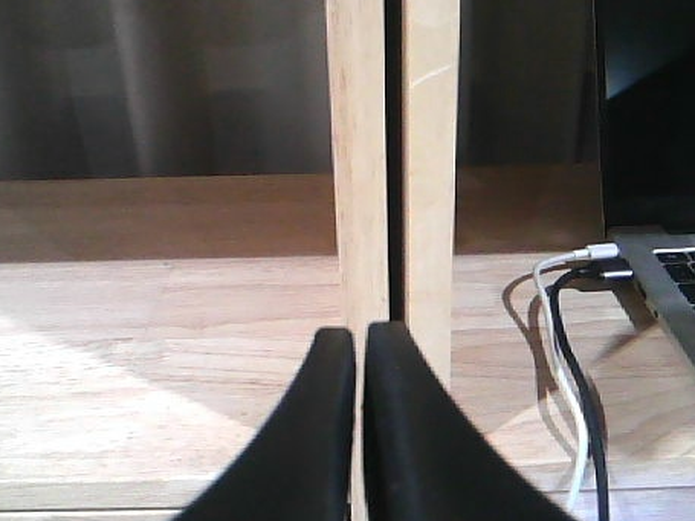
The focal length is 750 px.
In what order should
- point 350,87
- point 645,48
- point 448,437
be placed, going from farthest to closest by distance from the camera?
point 645,48
point 350,87
point 448,437

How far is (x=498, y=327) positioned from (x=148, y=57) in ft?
1.277

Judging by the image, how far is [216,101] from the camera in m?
0.655

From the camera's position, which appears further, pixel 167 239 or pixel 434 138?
pixel 167 239

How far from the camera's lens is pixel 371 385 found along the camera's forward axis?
0.100 metres

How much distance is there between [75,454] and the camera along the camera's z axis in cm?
34.0

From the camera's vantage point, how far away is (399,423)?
0.292 feet

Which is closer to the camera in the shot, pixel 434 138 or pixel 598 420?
pixel 434 138

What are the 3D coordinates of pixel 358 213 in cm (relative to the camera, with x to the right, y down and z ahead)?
(0.4, -1.6, 26.0)

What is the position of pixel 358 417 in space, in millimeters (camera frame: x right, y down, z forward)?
(2, 24, 120)

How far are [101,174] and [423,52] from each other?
0.513 meters

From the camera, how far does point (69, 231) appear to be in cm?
51.8

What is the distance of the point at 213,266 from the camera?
46.9 centimetres

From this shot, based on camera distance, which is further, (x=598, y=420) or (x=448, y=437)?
(x=598, y=420)

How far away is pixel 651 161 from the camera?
45.9 cm

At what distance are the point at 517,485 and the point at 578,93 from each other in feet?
1.995

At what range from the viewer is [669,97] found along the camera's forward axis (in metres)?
0.456

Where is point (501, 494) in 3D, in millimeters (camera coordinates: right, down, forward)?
(15, 22, 75)

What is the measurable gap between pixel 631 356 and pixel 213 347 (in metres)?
0.212

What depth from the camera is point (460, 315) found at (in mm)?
429

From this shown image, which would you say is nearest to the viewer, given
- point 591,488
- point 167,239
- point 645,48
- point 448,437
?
point 448,437

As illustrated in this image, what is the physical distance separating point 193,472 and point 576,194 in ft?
1.160

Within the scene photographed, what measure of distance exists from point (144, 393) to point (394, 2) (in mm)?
226
